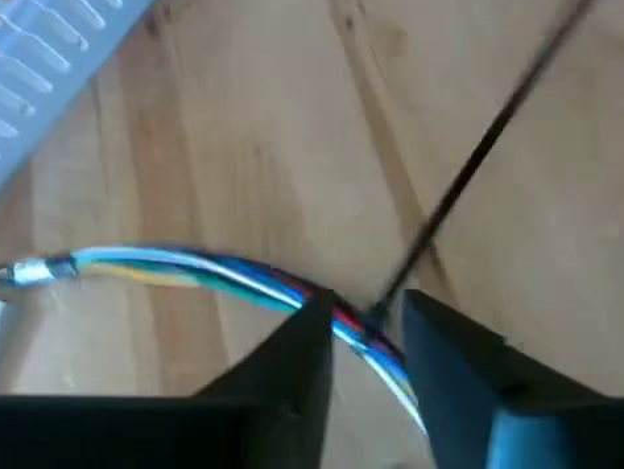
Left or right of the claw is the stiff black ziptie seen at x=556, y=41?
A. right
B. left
A. right
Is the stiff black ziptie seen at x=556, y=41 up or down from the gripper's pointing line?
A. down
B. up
B. up
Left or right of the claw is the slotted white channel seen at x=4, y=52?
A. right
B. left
B. left
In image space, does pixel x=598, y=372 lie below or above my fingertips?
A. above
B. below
B. below
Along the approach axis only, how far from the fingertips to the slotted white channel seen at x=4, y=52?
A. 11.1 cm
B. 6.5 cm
A. 11.1 cm
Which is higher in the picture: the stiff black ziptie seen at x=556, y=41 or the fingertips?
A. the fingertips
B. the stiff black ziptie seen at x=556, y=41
B. the stiff black ziptie seen at x=556, y=41
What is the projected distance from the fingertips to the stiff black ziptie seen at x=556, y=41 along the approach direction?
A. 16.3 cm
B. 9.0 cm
B. 9.0 cm
